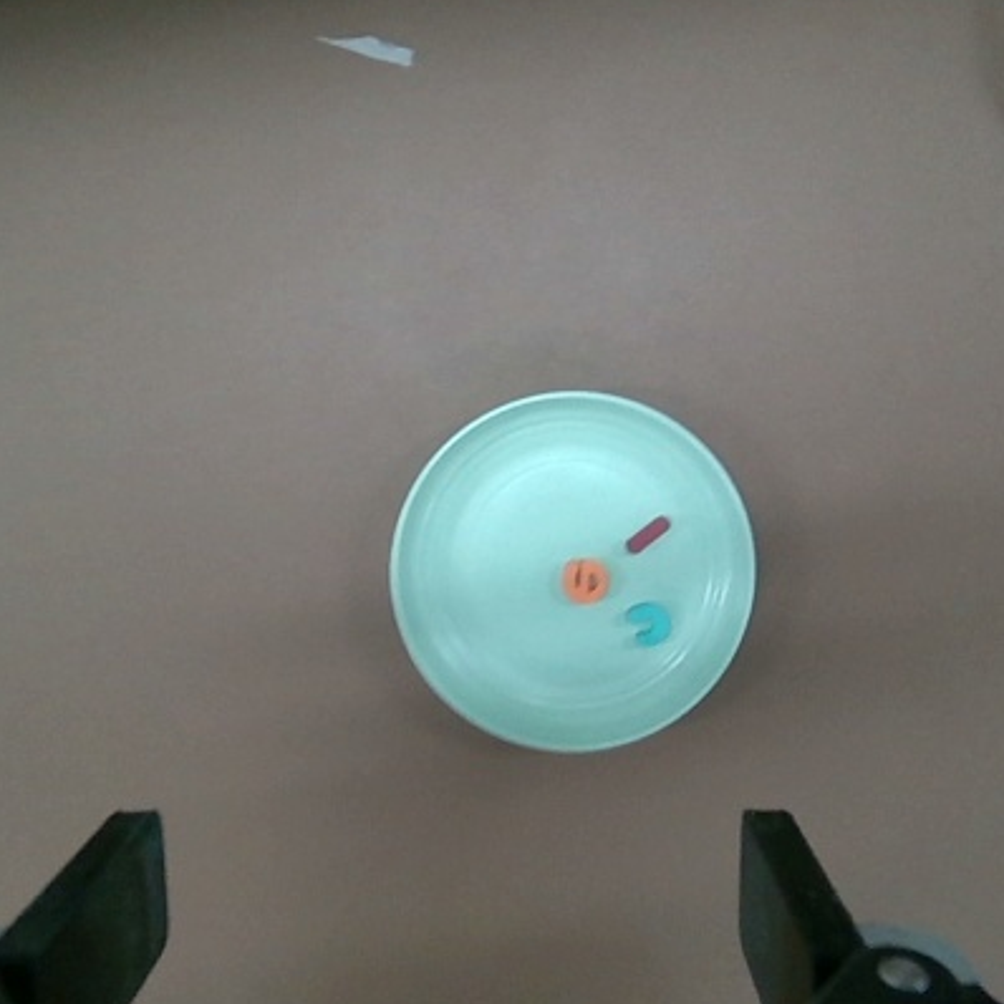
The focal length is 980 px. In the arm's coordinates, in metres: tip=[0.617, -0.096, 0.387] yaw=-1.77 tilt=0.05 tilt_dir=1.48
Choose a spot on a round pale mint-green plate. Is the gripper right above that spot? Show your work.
Round pale mint-green plate: at (551, 478)
Where the gripper would land: (533, 509)
Offset right in the image ≈ 0.011 m
Offset up in the image ≈ 0.017 m
Image right, in the arm's axes = (cos(yaw), sin(yaw)) = (cos(-1.77), sin(-1.77)) = (-0.198, -0.980)
Image up, in the arm's axes = (-sin(yaw), cos(yaw)) = (0.980, -0.198)
Move = offset right × image right + offset up × image up = 0.011 × (-0.198, -0.980) + 0.017 × (0.980, -0.198) = (0.014, -0.014) m
Goal = tip + move = (0.617, -0.096) + (0.014, -0.014) = (0.631, -0.110) m
Length of the move = √(0.014² + (-0.014)²) = 0.01980 m
Lined up (within 0.02 m)? 0.01980 < 0.02, so yes
